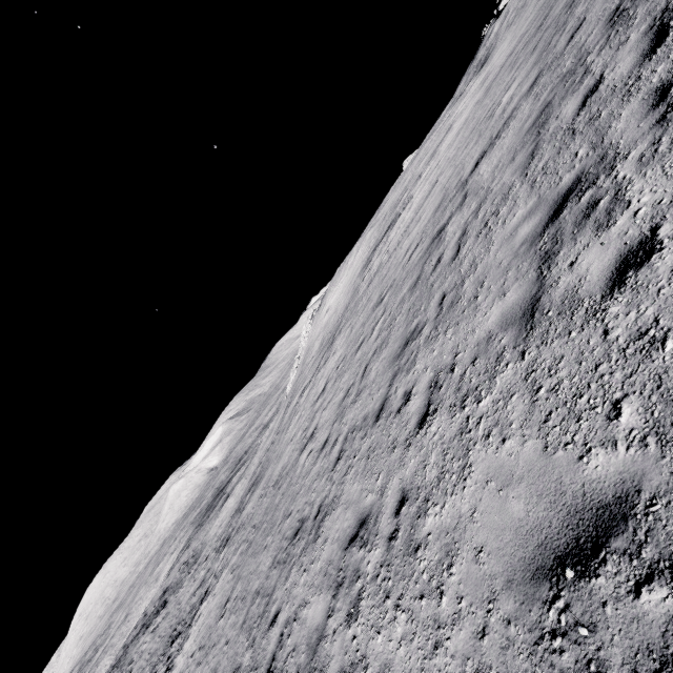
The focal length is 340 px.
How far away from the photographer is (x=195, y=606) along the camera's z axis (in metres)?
22.4

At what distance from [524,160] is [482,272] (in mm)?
2680

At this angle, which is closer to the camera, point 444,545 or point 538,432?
point 538,432

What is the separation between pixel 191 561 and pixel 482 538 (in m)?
46.5

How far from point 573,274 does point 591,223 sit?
27.0 inches

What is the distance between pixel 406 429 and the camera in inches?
228

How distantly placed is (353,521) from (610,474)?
4634 millimetres

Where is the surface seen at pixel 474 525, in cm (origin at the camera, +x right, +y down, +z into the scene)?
(138, 188, 335)

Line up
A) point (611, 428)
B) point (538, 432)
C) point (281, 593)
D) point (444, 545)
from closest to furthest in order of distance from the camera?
point (611, 428) < point (538, 432) < point (444, 545) < point (281, 593)

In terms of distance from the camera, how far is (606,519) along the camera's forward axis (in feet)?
7.49

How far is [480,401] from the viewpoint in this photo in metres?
4.22

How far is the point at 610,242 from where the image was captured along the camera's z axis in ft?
11.3

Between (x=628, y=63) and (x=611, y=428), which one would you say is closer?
(x=611, y=428)

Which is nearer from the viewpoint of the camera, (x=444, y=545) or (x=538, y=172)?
(x=444, y=545)

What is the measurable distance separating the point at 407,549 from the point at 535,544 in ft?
6.40

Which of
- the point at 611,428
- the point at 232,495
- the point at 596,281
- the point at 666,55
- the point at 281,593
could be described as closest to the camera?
the point at 611,428

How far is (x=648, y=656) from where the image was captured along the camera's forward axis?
1788mm

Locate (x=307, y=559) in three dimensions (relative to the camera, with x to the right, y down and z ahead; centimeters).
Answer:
(-63, 488, 735)

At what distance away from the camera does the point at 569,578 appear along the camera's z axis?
2.32 meters

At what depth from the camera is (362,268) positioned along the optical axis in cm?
2520

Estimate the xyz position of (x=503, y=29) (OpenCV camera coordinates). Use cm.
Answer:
(1405, -2585, 2838)

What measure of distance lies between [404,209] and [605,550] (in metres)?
21.9

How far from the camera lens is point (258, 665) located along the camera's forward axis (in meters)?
7.12
